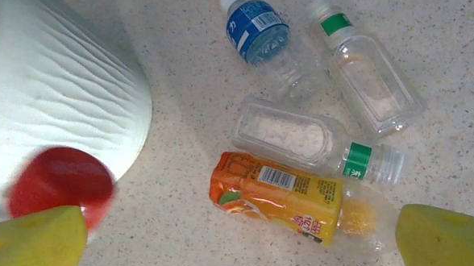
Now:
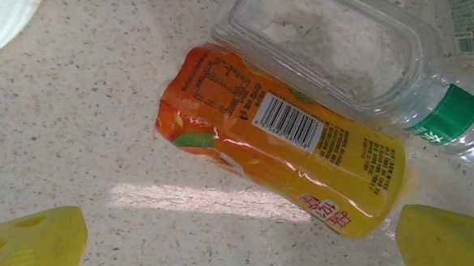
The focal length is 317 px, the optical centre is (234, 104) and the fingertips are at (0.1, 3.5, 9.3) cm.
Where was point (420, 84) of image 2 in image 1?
[335, 145]
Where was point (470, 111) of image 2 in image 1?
[365, 155]
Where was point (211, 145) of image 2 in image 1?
[239, 197]
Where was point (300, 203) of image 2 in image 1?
[293, 224]
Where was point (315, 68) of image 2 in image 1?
[283, 148]
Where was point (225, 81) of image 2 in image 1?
[241, 162]
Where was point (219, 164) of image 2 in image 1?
[245, 211]
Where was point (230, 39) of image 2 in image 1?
[241, 143]
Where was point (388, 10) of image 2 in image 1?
[310, 115]
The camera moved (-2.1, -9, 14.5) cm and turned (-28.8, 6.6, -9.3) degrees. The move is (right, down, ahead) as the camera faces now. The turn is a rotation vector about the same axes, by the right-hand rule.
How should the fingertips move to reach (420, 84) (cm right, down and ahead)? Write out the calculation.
Same point in image 1: (335, 145)
Lens distortion: small
Corrected for the turn = (335, 145) rotated by (28.8, -6.6, 9.3) degrees = (305, -5)
Disparity in x = 305 - 420 = -115 px
Pixels from centre = 305 - 234 = 71 px
Depth = (focal length * move right - pixels from centre * move ahead) / disparity = (317 * (-2.1) - 71 * 14.5) / (-115) = (-665.7 - 1029.5) / (-115) = -1695.2 / (-115) = 14.7 cm
Right of the camera = (x - centre x) * depth / focal length = (420 - 234) * 14.7 / 317 = 8.6 cm
Down from the camera = (y - centre y) * depth / focal length = (84 - 104) * 14.7 / 317 = -0.9 cm
From the fingertips = (right, down, depth) - fingertips = (8.6, -0.9, 14.7) - (0.1, 3.5, 9.3) = (8.5, -4.4, 5.4) cm
Between the fingers? no
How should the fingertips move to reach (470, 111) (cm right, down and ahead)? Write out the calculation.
Same point in image 1: (365, 155)
Lens distortion: small
Corrected for the turn = (365, 155) rotated by (28.8, -6.6, 9.3) degrees = (330, 11)
Disparity in x = 330 - 470 = -140 px
Pixels from centre = 330 - 234 = 96 px
Depth = (focal length * move right - pixels from centre * move ahead) / disparity = (317 * (-2.1) - 96 * 14.5) / (-140) = (-665.7 - 1392) / (-140) = -2057.7 / (-140) = 14.7 cm
Right of the camera: about 11.1 cm
Down from the camera: about 0.4 cm
From the fingertips = (right, down, depth) - fingertips = (11.1, 0.4, 14.7) - (0.1, 3.5, 9.3) = (11.0, -3.1, 5.4) cm
Between the fingers? no
